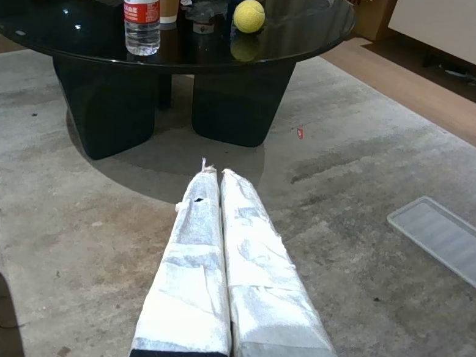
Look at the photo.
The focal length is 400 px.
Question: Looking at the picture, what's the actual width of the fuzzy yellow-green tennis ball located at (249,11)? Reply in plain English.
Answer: Around 0.06 metres across.

